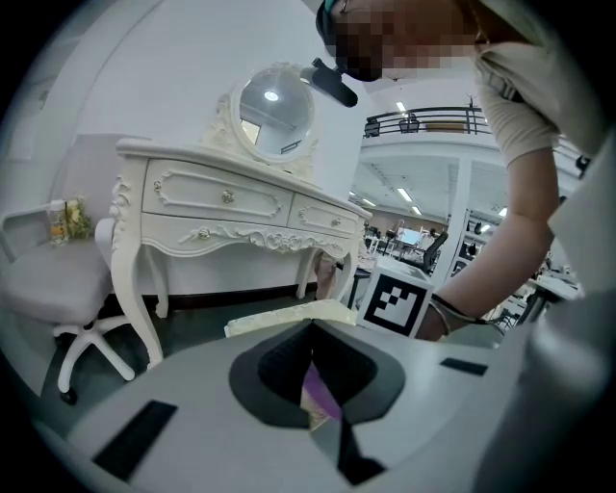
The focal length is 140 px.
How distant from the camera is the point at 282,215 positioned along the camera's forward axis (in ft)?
1.50

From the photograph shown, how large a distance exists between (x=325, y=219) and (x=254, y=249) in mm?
530

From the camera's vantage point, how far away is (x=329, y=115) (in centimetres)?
82.0

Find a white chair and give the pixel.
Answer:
(48, 280)

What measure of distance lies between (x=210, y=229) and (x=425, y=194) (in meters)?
5.63

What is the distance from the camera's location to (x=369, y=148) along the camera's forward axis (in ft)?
9.19

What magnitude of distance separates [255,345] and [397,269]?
15.1 centimetres

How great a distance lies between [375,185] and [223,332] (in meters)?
5.43

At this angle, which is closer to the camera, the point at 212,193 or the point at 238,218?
the point at 212,193

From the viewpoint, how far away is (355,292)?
0.88m

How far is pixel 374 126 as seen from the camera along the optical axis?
280.2 cm

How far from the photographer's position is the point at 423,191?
3.68m

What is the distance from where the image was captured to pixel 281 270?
1062mm

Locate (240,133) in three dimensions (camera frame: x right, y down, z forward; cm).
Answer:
(-32.4, -56.3, 57.3)

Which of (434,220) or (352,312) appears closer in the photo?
(352,312)

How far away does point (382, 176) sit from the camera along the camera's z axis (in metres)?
3.90

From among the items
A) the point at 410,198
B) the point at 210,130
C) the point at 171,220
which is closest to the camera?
the point at 171,220

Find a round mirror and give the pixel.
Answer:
(275,115)

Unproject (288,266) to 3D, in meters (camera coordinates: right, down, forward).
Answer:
(-0.133, 0.147, 1.088)
